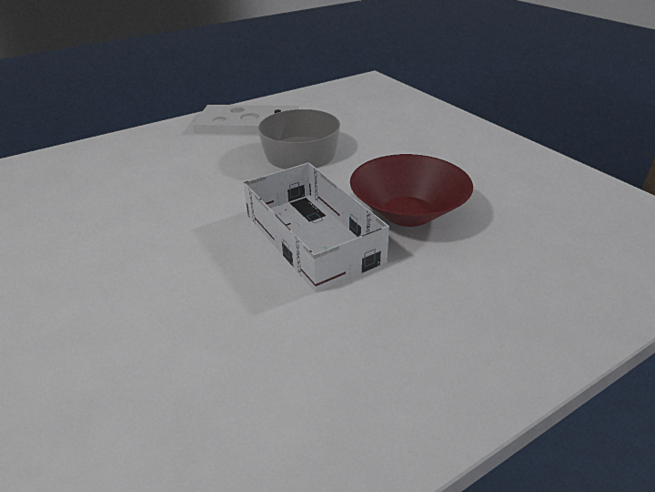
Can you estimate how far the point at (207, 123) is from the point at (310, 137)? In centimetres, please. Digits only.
18

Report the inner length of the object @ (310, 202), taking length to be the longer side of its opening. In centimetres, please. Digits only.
17

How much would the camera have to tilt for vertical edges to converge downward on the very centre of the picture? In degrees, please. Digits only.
53

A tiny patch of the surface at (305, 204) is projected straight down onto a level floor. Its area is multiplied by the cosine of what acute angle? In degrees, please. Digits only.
0

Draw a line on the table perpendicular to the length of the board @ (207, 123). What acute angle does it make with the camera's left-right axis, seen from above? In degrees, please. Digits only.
83

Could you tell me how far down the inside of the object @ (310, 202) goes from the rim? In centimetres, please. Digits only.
5

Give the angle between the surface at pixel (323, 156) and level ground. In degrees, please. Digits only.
78

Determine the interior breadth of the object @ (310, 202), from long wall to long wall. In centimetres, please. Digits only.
9

